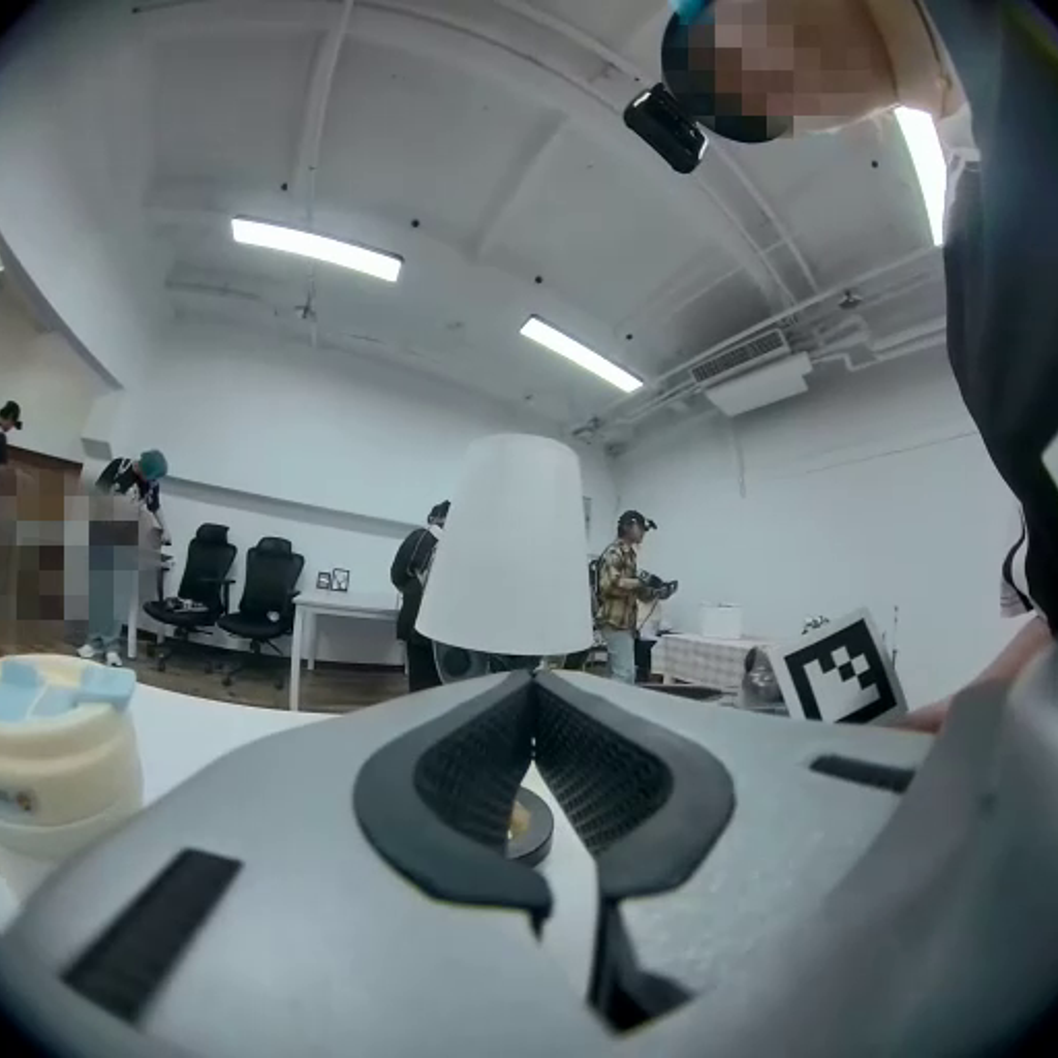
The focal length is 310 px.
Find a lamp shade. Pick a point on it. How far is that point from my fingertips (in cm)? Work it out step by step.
Where the fingertips would meet: pixel (556, 669), depth ~ 11.0 cm
Lamp shade: pixel (519, 548), depth ~ 22.6 cm
Ahead = object depth - fingertip depth = 22.6 - 11.0 = 11.6 cm
Right of the fingertips ~ -1.9 cm
Down from the fingertips ~ -3.7 cm
Distance = sqrt(ahead**2 + right**2 + down**2) = sqrt(11.6**2 + (-1.9)**2 + (-3.7)**2) = 12.3 cm
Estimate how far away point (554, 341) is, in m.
2.130
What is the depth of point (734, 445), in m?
2.928
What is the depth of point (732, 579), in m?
2.761
